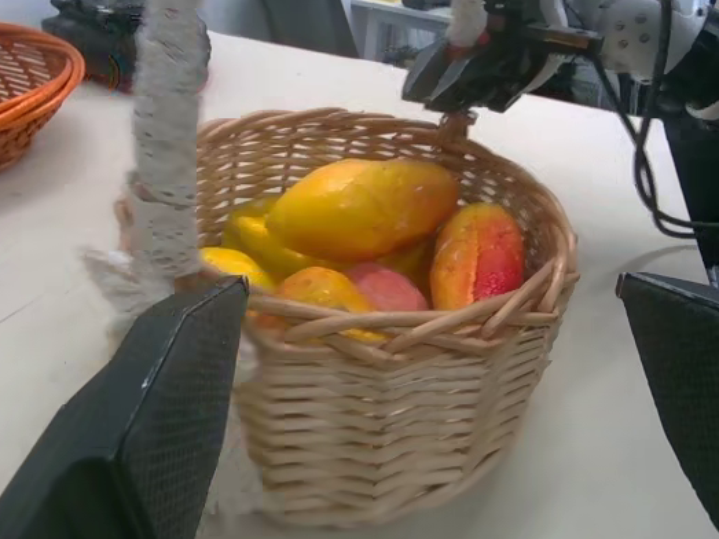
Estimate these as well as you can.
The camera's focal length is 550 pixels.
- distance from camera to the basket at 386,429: 17 centimetres.
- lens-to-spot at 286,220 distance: 25 centimetres.
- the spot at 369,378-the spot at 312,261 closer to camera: The spot at 369,378.
